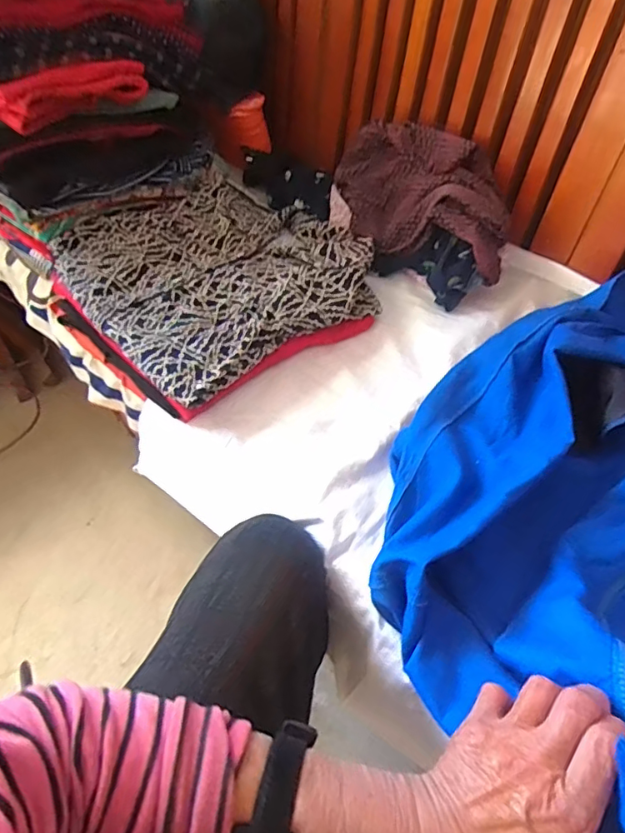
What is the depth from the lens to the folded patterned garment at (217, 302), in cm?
70.6
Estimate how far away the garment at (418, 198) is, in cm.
72.3
